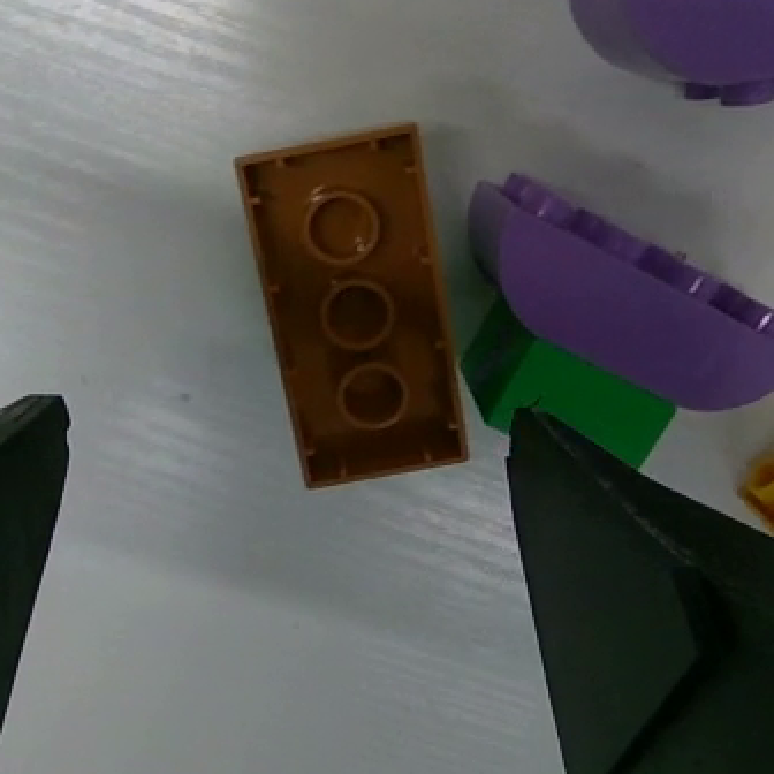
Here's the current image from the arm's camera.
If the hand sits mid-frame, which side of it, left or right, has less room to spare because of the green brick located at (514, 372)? Right.
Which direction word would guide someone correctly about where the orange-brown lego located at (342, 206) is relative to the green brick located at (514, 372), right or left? Left.
